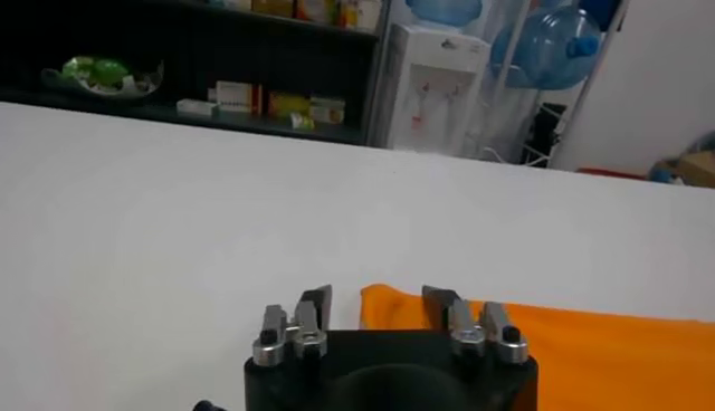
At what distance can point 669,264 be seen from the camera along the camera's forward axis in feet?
1.077

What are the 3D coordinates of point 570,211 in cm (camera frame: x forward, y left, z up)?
(38.7, -22.2, -0.3)

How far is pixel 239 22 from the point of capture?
4.696 ft

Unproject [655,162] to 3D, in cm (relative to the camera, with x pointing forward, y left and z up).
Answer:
(196.1, -159.0, 25.1)

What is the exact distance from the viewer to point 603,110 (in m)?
1.783

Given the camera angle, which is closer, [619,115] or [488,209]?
[488,209]

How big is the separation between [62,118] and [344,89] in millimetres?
1313

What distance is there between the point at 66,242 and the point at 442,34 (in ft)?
4.017

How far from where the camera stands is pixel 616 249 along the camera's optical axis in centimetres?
33.5

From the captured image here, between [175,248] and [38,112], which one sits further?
[38,112]

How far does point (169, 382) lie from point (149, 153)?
25.3 centimetres

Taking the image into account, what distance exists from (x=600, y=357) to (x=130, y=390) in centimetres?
25.2

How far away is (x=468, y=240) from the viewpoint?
0.308 meters

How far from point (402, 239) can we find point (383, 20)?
3.941 ft

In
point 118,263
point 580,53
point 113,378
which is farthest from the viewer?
point 580,53

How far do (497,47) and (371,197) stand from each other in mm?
1396

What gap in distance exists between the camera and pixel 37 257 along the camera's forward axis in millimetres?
220

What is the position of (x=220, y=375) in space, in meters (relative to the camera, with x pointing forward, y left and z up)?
(0.174, 0.067, -0.080)

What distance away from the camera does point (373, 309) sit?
220 mm

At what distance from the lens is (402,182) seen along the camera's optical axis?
0.385 metres

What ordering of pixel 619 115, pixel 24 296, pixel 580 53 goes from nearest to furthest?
1. pixel 24 296
2. pixel 580 53
3. pixel 619 115

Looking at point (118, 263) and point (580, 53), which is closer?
point (118, 263)

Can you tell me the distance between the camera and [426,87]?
1.289 m
